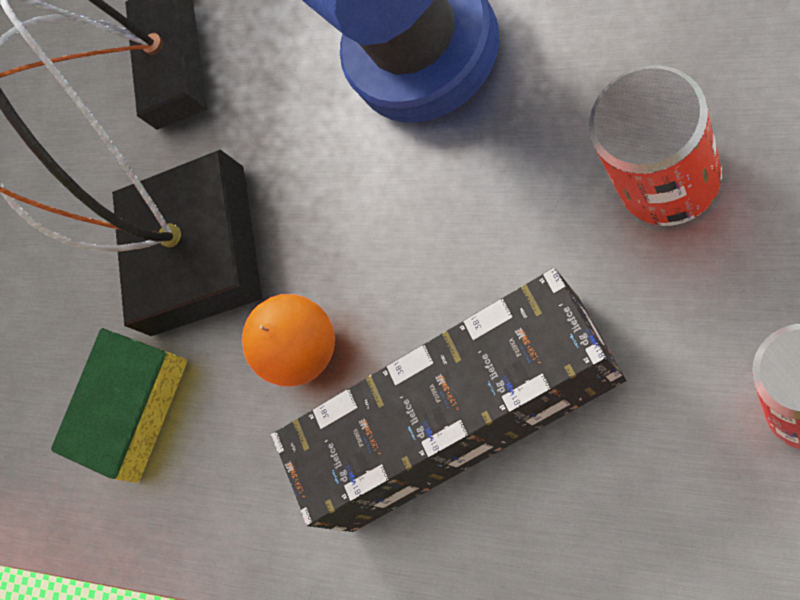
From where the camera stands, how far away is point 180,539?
0.802 m

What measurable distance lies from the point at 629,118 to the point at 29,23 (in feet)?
1.610

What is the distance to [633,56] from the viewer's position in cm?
76.3

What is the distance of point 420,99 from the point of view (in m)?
0.786

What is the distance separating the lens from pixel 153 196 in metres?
0.853

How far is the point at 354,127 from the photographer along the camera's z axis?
0.844m

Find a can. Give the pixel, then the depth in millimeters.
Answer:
(657, 144), 621 millimeters

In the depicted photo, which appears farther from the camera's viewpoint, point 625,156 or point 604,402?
point 604,402

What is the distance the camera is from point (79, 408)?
830 millimetres

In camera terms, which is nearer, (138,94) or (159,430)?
(159,430)

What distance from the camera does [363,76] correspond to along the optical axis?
81.1 cm

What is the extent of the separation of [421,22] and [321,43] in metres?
0.161

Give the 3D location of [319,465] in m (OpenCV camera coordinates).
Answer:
(-0.056, 0.115, 0.688)

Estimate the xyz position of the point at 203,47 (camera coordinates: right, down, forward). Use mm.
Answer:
(-184, -237, 932)

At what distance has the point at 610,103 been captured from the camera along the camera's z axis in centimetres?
64.0

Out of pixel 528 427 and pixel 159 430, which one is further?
pixel 159 430

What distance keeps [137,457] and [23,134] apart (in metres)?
0.301

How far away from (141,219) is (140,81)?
0.141m
